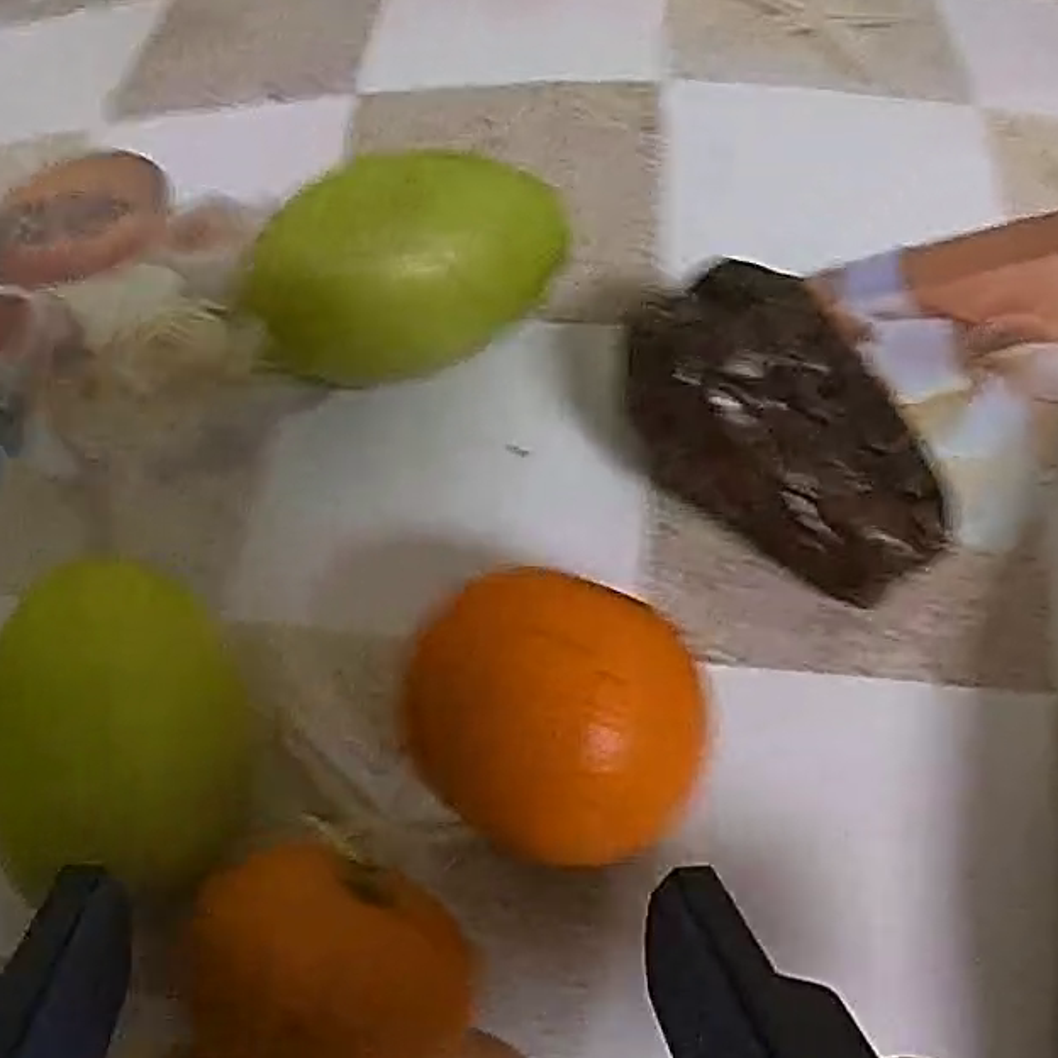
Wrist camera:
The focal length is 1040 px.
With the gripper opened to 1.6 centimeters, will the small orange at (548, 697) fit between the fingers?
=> No.
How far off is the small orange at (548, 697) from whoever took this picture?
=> Approx. 11.5 centimeters.
